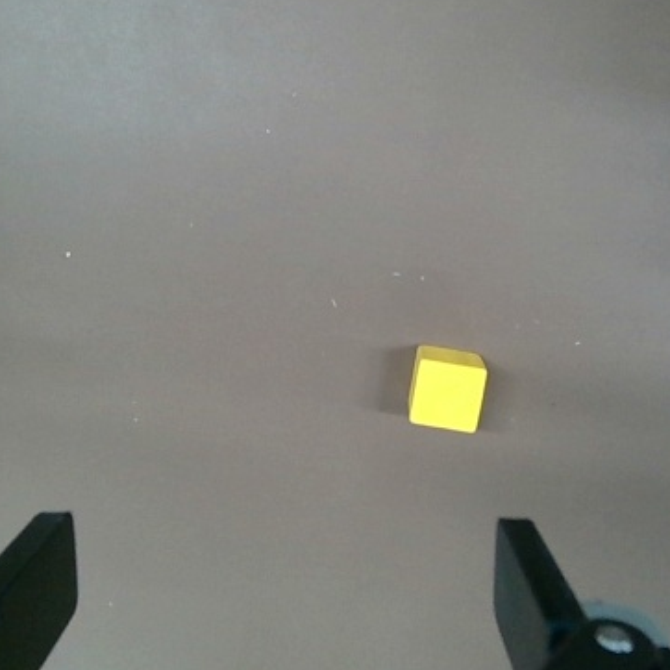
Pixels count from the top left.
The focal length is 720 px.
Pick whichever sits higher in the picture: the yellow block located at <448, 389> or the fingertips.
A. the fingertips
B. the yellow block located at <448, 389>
B.
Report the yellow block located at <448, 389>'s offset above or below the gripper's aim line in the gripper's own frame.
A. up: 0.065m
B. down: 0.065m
B.
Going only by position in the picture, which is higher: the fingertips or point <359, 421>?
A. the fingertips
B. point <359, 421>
B.
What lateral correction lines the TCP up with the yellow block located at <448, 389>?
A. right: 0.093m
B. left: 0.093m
A.
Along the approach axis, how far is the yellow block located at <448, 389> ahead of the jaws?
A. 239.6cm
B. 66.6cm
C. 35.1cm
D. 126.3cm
C.
